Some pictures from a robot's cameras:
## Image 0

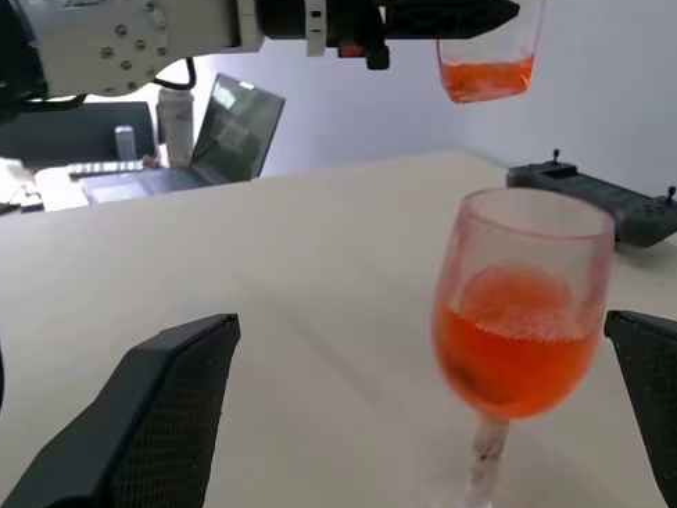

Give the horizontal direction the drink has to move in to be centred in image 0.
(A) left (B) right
A
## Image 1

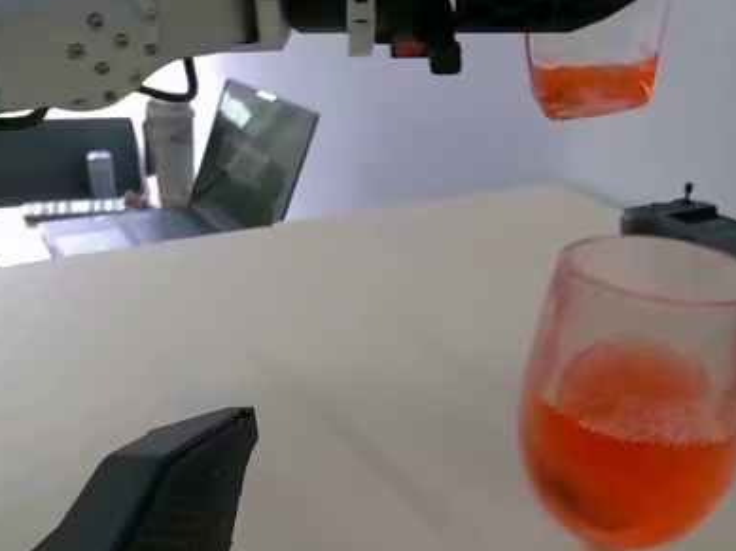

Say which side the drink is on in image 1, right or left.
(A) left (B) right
B
